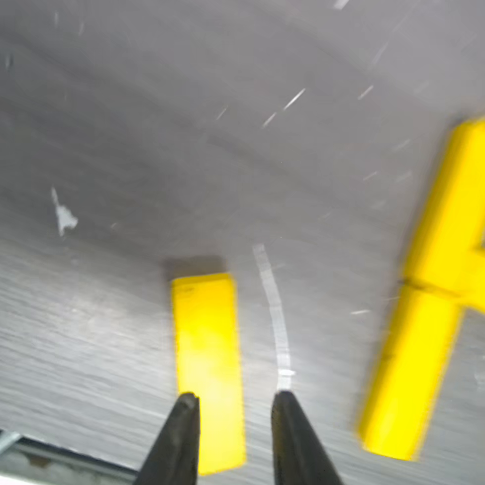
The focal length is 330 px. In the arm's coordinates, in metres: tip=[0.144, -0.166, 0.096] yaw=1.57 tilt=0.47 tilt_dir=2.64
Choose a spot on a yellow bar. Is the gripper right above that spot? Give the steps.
Yellow bar: pixel (203, 295)
Spot straight below the gripper: (199, 337)
Offset right in the picture ≈ 0.002 m
Offset up in the picture ≈ 0.018 m
Picture right, in the arm's axes = (cos(yaw), sin(yaw)) = (cos(1.57), sin(1.57)) = (0.001, 1.000)
Picture up, in the arm's axes = (-sin(yaw), cos(yaw)) = (-1.000, 0.001)
Move = offset right · picture right + offset up · picture up = 0.002 · (0.001, 1.000) + 0.018 · (-1.000, 0.001) = (-0.018, 0.002) m
Goal = tip + move = (0.144, -0.166) + (-0.018, 0.002) = (0.126, -0.164) m
Length of the move = √((-0.018)² + 0.002²) = 0.018 m
Lined up (within 0.02 m)? 0.018 < 0.02, so yes
